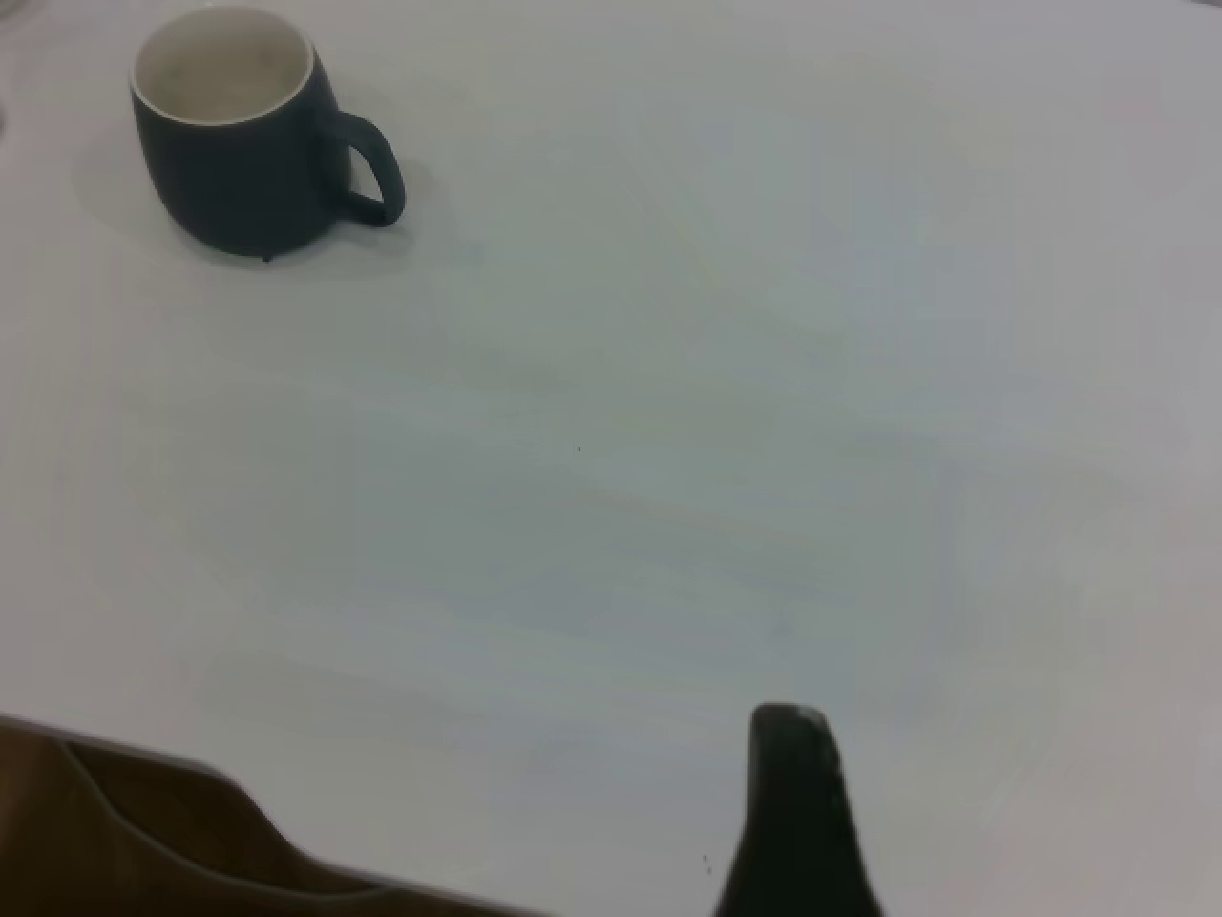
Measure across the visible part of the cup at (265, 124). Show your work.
True size ~ 9.1 cm
Edge pixels: (145, 158), (336, 105)
Size in the image = sqrt((336 - 145)**2 + (158 - 105)**2) = 198 px
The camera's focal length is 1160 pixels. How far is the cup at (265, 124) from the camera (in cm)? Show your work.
Distance = focal length * true size / size in the image = 1160 * 9.1 / 198 = 53.3 cm
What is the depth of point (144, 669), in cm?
47.7
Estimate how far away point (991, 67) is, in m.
0.659
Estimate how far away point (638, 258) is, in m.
0.586
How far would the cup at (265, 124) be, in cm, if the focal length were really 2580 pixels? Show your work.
Distance = focal length * true size / size in the image = 2580 * 9.1 / 198 = 118.6 cm
